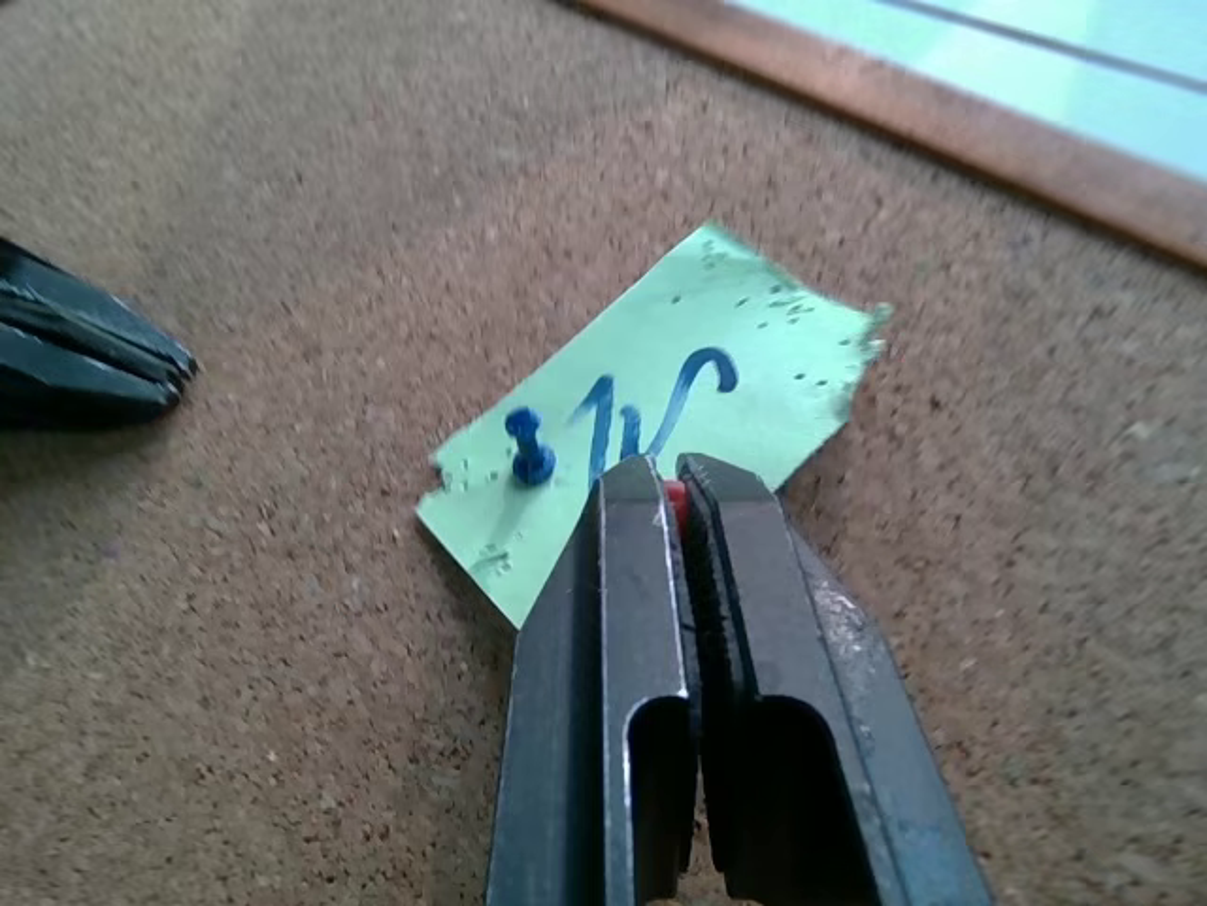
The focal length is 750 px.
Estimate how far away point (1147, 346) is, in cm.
12.1
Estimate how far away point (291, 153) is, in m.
0.18
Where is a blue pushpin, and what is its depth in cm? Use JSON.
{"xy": [534, 463], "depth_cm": 12.3}
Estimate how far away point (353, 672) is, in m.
0.11
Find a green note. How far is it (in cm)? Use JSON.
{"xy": [723, 359], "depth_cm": 13.0}
